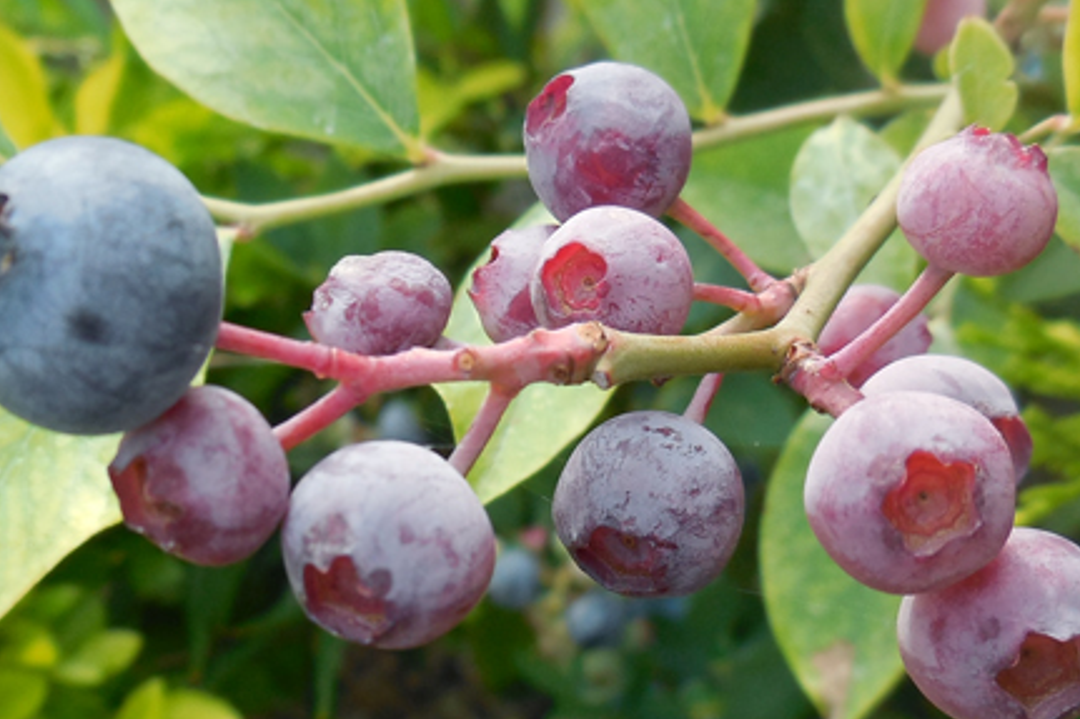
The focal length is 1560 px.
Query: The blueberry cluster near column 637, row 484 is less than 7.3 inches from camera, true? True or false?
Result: True.
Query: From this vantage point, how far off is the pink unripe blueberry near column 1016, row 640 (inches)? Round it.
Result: 3 inches.
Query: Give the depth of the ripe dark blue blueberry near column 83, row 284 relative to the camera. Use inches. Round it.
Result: 3 inches.
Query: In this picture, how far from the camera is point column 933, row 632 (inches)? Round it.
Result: 4 inches.
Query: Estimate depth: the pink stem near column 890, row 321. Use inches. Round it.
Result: 4 inches.
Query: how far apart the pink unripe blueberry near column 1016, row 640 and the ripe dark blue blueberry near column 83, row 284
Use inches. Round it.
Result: 2 inches.
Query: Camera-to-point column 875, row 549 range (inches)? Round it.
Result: 3 inches.
